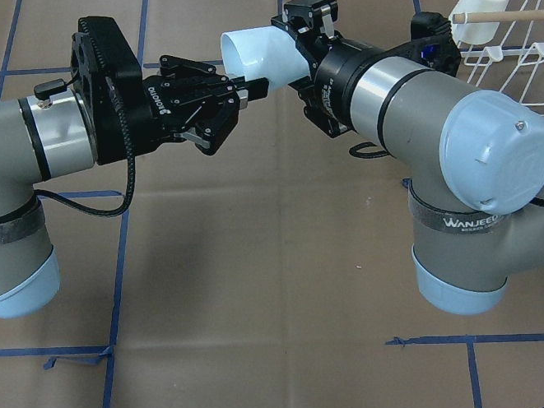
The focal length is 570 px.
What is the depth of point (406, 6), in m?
1.012
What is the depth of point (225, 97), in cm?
56.1
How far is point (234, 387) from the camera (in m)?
0.770
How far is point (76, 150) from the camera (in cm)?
49.7
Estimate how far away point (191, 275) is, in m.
0.834
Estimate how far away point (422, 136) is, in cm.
40.8
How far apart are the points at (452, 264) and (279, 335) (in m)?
0.393
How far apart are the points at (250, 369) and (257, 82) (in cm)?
39.9
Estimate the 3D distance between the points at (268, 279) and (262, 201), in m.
0.121
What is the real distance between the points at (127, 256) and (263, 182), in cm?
23.3
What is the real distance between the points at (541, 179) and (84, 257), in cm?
66.5
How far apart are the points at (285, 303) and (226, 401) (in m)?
0.152
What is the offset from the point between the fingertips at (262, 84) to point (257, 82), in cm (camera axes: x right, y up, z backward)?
-0.6, -0.1, 1.5
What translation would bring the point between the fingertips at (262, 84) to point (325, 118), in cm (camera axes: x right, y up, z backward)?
6.5, -3.6, -0.1
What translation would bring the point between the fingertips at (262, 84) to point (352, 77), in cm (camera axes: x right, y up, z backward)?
7.8, -1.5, 10.5
